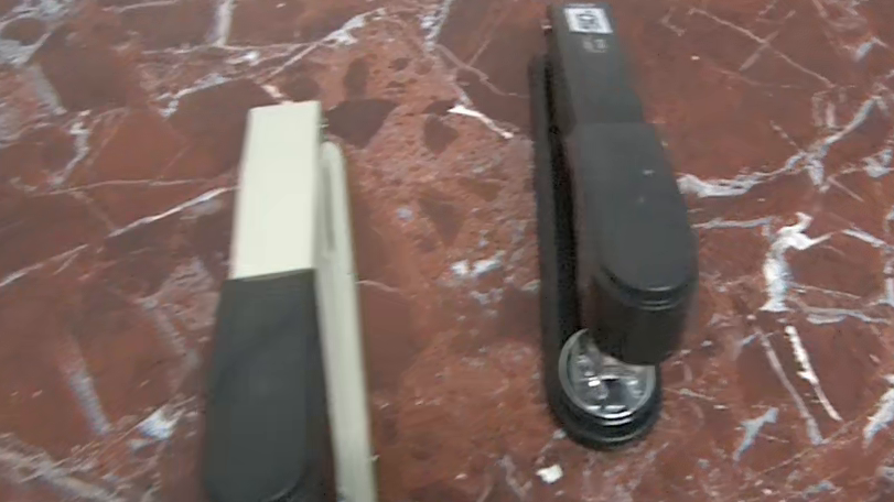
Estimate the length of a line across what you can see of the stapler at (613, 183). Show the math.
Actual span ≈ 14.3 cm
Edges: (606, 6), (624, 444)
Span in the image = sqrt((624 - 606)^2 + (444 - 6)^2) = 438 px
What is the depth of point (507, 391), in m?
0.241
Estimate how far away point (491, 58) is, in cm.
31.2
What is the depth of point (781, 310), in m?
0.255
